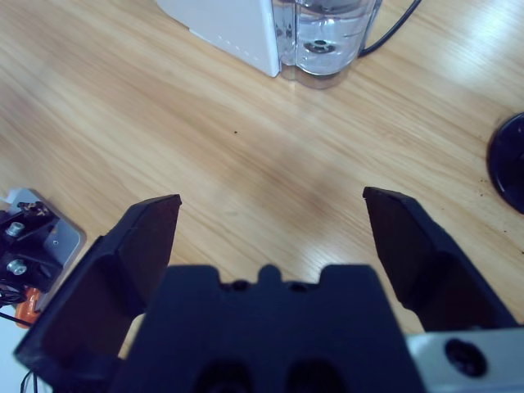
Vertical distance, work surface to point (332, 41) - 7cm.
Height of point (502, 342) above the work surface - 21cm.
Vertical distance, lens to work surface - 26cm.
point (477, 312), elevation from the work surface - 19cm.
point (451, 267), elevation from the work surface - 18cm.
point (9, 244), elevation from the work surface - 4cm.
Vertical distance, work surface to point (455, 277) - 18cm.
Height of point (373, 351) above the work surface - 21cm.
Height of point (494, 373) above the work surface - 21cm.
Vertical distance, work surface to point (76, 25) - 0cm.
